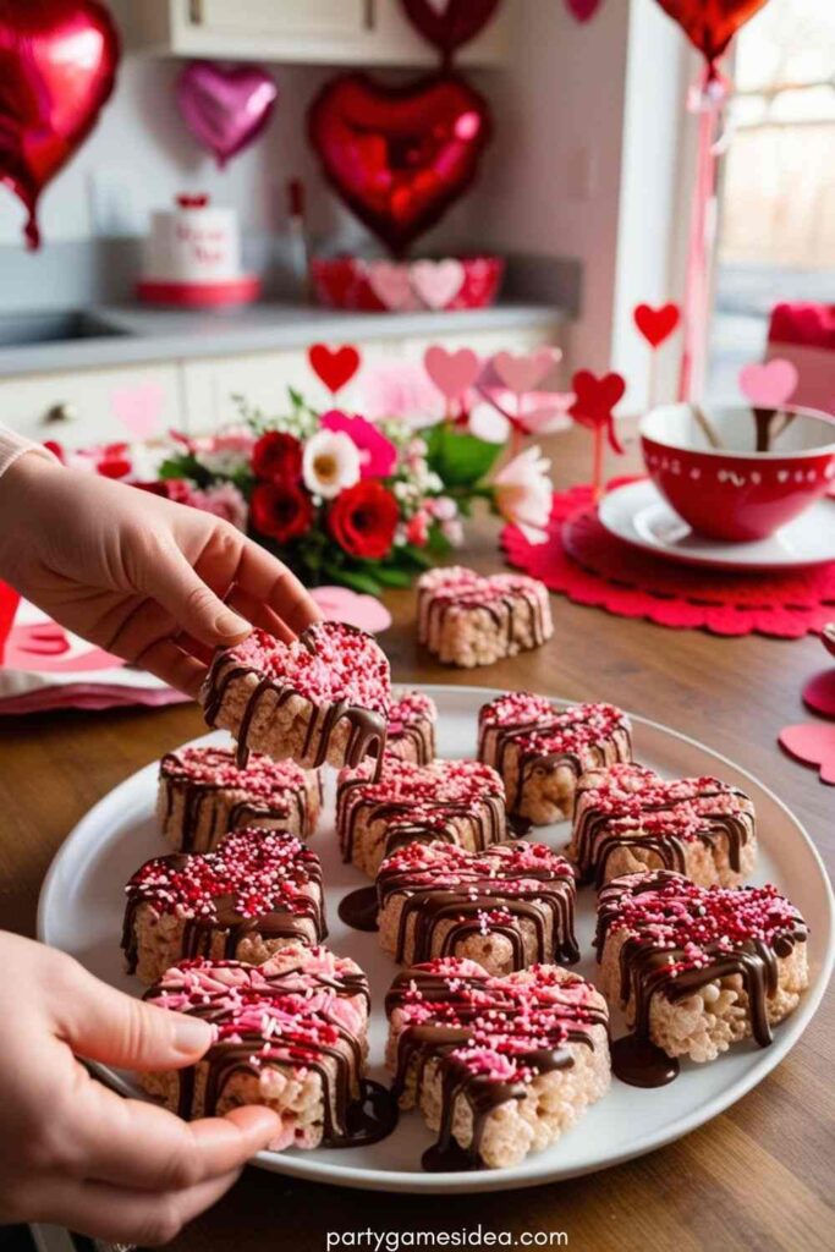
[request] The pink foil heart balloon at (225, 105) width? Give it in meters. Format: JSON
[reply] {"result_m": 0.241}
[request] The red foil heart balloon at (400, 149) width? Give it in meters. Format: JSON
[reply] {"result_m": 0.429}
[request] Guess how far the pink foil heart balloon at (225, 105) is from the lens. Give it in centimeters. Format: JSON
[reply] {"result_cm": 455.8}
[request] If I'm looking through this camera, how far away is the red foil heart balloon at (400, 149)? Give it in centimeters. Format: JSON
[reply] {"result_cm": 462.6}
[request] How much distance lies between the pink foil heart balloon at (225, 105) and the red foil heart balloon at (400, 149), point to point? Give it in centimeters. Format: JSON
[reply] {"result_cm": 44.6}
